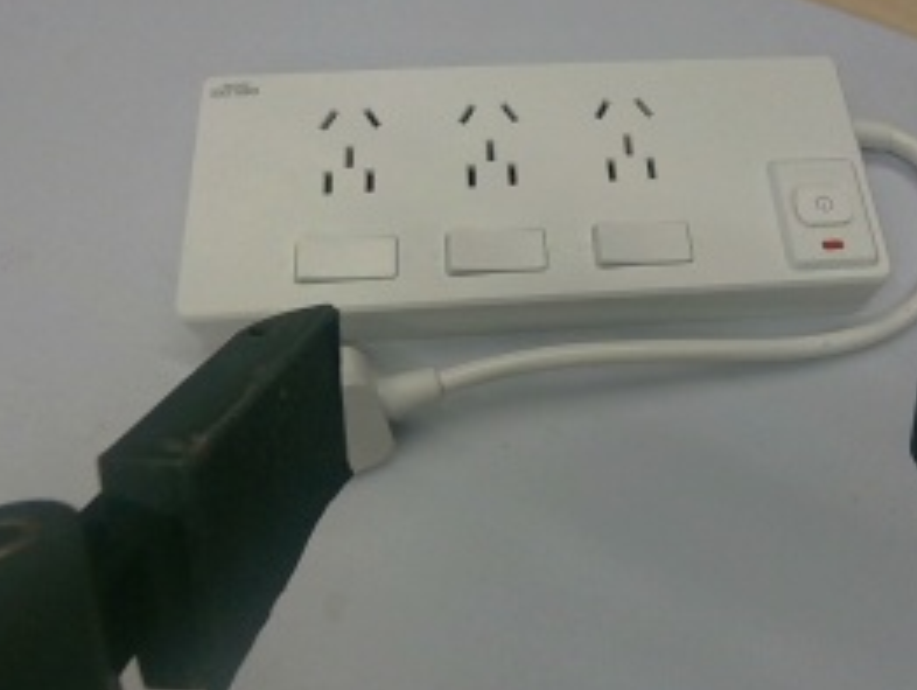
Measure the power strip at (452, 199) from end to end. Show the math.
Actual span ≈ 20.8 cm
Endpoints: (190, 210), (865, 184)
Apparent span = √((865 - 190)² + (210 - 184)²) = 676 px
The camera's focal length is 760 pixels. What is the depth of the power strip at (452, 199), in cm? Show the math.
Depth = focal length × actual span / apparent span = 760 × 20.8 / 676 = 23.4 cm
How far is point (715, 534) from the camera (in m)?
0.221
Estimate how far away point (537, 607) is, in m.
0.211
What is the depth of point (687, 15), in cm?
29.8
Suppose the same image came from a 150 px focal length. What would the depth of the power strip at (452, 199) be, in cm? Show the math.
Depth = focal length × actual span / apparent span = 150 × 20.8 / 676 = 4.6 cm
